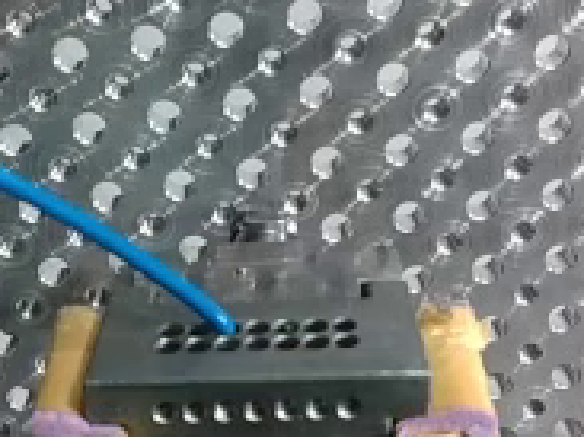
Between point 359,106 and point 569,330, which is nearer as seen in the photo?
point 359,106

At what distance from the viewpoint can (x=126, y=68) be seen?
24.1 cm

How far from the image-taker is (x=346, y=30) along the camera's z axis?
9.47 inches

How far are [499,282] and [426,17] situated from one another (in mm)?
80

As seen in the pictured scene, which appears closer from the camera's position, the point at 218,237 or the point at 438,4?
the point at 438,4

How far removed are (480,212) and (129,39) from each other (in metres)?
0.105

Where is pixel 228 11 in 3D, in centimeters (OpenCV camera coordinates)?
(-1.6, -5.1, 23.7)

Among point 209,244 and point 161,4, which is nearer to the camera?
point 161,4

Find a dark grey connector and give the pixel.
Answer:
(260,393)

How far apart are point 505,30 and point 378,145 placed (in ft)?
0.141

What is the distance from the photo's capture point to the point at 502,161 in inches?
10.15

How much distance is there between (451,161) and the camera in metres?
0.257

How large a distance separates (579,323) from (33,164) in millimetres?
160

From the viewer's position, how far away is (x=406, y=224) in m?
0.266

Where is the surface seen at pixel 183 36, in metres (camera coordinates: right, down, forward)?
(-0.027, -0.046, 0.239)

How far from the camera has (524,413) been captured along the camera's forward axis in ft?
0.966

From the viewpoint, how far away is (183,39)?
0.239m

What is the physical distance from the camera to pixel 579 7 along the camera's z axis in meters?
0.242
